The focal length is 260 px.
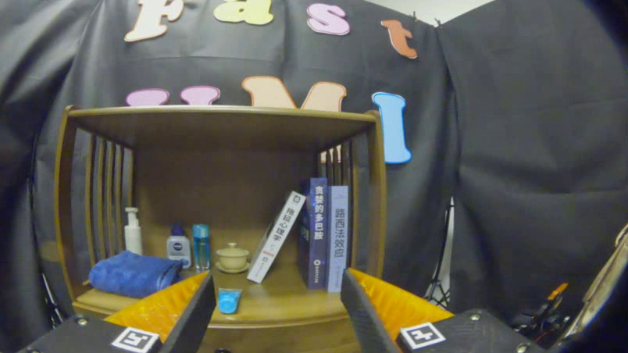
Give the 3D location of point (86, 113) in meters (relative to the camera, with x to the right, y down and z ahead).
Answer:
(-0.373, -0.124, 0.287)

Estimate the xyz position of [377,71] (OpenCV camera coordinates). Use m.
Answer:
(0.274, -0.490, 0.951)

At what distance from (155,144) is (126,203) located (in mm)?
197

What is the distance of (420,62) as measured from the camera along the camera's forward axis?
1.065 m

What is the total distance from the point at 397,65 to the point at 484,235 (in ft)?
3.014

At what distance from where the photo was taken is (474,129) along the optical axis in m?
0.987

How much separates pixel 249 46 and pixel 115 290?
0.912m

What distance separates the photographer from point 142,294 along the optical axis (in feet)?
1.071

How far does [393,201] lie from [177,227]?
2.397 ft

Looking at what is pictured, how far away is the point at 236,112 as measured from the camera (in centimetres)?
38.0

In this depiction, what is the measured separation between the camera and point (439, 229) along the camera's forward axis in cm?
101.8

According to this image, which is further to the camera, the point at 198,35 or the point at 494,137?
the point at 494,137

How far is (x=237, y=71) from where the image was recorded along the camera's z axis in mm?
755

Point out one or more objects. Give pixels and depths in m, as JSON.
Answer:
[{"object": "small lidded cup", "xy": [233, 257], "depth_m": 0.563}, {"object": "wooden cabinet", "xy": [220, 151], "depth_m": 0.682}, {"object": "small blue tube", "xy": [229, 300], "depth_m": 0.373}, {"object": "white pump bottle", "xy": [133, 230], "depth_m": 0.499}, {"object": "countertop", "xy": [282, 308], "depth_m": 0.397}, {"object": "folded blue towel", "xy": [133, 274], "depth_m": 0.349}]

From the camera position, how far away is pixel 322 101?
84.6cm

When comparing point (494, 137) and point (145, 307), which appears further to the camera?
point (494, 137)

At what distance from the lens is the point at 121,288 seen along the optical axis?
31.5 cm

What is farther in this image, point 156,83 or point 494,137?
point 494,137
